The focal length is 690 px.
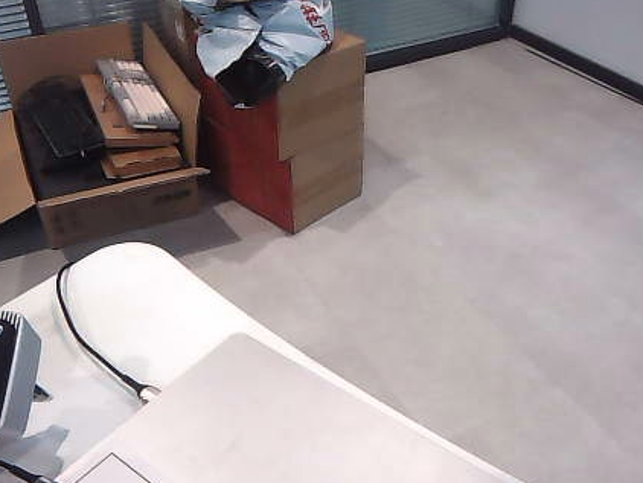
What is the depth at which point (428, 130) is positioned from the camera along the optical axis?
2.35 metres

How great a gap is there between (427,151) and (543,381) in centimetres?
99.0

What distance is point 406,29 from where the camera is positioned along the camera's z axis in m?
2.77

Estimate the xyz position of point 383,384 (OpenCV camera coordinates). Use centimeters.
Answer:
(13.0, 30.2, 144.5)

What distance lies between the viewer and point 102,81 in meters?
2.15

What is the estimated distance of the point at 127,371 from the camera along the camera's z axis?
1.842 ft

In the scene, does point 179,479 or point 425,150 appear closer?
point 179,479

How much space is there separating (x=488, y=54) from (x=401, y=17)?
16.26 inches

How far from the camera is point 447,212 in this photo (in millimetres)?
1956

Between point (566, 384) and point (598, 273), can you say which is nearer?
point (566, 384)

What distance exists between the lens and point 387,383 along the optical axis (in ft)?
4.75

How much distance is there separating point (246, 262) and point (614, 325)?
0.90 m

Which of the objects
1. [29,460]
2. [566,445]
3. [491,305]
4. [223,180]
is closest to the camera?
[29,460]

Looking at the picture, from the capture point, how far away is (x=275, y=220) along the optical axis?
6.280 ft

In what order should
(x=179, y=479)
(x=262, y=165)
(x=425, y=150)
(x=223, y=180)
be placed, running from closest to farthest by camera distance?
(x=179, y=479) < (x=262, y=165) < (x=223, y=180) < (x=425, y=150)

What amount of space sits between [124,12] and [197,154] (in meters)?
0.56

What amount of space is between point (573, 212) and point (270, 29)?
0.98 metres

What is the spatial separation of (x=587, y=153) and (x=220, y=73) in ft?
4.12

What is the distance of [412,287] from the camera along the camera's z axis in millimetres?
1694

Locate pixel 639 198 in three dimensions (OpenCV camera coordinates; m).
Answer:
(0.911, -0.122, 1.992)

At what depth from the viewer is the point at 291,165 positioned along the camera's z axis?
5.766ft

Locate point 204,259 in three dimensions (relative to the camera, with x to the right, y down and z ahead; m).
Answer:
(-0.302, 0.048, 1.798)

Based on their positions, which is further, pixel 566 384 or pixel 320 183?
pixel 320 183
